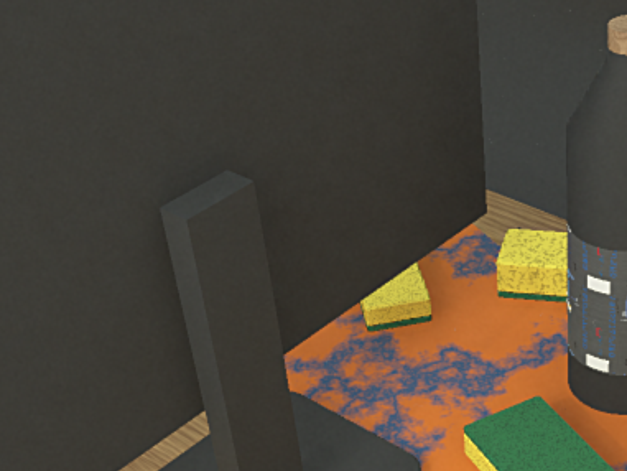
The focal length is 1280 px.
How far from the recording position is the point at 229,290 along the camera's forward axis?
0.815 metres

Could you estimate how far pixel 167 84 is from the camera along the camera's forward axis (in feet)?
2.502

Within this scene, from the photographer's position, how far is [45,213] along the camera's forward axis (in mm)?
729

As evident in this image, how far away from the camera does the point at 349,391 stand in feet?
3.466

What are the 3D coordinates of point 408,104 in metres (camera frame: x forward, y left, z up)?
(0.928, -0.069, 0.095)

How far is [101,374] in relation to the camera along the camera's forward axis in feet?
2.612

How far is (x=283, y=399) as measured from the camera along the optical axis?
88.8cm

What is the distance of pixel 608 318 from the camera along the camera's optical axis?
3.096 ft

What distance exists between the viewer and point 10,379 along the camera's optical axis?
74.7cm

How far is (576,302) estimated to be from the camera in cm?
96.1
